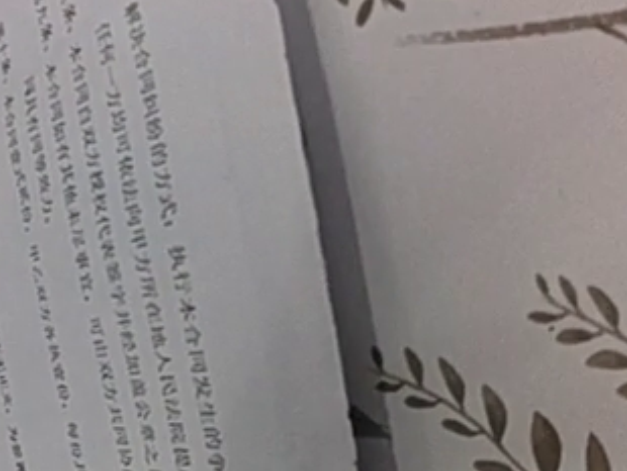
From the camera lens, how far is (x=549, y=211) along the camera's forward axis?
80 millimetres

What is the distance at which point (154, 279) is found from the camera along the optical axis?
12.0 centimetres

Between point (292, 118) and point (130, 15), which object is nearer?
point (292, 118)

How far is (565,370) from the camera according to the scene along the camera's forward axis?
0.259 feet

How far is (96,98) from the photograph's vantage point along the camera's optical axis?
127 millimetres

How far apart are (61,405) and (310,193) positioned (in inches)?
3.13

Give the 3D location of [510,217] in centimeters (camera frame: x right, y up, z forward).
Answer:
(2.4, 0.3, 8.3)

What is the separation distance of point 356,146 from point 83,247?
0.064m

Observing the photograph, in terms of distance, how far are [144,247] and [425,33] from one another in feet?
0.204

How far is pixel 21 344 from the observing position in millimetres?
148

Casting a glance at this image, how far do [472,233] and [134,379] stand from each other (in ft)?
0.234

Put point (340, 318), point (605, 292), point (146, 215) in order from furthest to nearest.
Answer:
point (146, 215)
point (340, 318)
point (605, 292)

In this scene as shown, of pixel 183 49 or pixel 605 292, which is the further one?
pixel 183 49

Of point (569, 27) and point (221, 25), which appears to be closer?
point (569, 27)

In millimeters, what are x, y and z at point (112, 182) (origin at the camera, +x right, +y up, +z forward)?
(-37, 10, 125)

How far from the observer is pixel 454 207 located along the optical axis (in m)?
0.087

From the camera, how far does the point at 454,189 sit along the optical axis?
0.087 metres

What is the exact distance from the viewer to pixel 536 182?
0.264 ft

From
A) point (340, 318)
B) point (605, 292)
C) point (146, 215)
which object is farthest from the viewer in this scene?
point (146, 215)

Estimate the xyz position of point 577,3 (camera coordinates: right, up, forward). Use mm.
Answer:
(32, 28, 76)

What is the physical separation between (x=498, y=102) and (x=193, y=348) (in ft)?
0.212

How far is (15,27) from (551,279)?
0.128 metres

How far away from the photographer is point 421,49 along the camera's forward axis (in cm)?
8.9
